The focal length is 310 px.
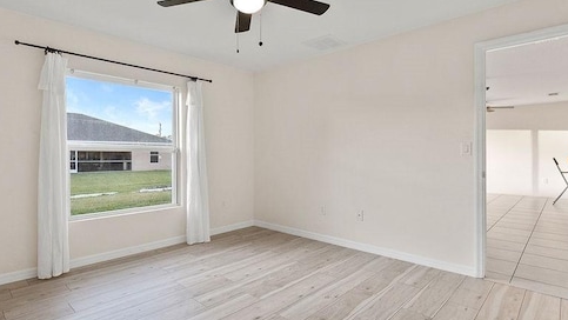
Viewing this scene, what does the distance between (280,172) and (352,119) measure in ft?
4.50

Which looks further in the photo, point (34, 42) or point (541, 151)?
point (541, 151)

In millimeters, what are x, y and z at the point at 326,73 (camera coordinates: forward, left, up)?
(4129, -539, 1132)

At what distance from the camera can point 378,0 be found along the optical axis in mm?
2734

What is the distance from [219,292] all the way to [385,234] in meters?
2.00

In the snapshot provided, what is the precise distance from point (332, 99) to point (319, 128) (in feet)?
1.38

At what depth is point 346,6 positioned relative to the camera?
2.83m

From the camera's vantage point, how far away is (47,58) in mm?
2812

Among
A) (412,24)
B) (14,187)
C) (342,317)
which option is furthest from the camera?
(412,24)

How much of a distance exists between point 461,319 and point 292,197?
260 centimetres

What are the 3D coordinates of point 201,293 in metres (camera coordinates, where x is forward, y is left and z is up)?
(2.56, 0.70, -1.13)

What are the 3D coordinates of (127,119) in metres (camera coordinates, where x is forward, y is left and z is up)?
(3.58, 1.88, 0.48)

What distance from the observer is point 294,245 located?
399 centimetres

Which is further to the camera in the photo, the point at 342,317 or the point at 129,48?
the point at 129,48

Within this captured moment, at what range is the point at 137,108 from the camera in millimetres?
3671

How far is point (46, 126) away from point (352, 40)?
131 inches

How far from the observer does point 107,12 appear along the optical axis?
277cm

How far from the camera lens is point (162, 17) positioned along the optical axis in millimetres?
2910

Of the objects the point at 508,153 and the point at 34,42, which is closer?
the point at 34,42

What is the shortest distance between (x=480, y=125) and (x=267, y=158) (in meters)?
2.78

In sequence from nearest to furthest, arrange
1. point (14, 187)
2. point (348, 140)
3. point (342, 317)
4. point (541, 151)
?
point (342, 317) < point (14, 187) < point (348, 140) < point (541, 151)

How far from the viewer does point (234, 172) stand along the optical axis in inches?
186

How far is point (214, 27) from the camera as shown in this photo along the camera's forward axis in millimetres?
3192
